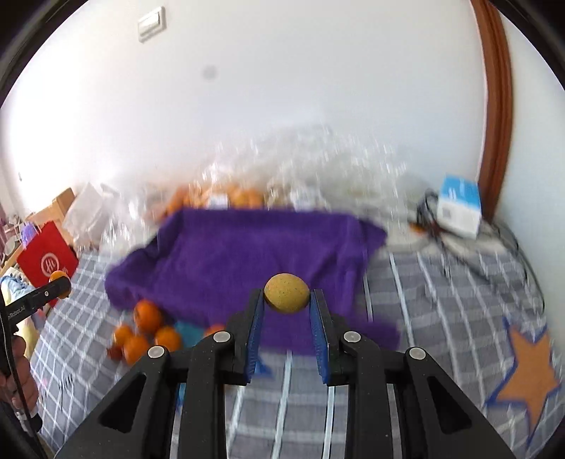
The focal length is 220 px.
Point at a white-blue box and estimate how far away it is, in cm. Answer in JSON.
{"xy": [459, 215], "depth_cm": 29.0}
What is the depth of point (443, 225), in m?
0.319
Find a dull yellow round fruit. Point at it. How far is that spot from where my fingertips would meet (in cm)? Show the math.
Where the fingertips would meet: at (288, 300), depth ≈ 12.9 cm
Dull yellow round fruit: at (287, 293), depth ≈ 11.1 cm
Forward = object depth - fingertip depth = 11.1 - 12.9 = -1.8 cm
Right of the fingertips ≈ -0.1 cm
Down from the fingertips ≈ -0.9 cm
Total distance = √(forward² + right² + down²) = √((-1.8)² + (-0.1)² + (-0.9)²) = 2.0 cm
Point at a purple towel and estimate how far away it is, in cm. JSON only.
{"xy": [203, 265], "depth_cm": 30.9}
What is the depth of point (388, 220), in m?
0.348
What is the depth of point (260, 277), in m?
0.281
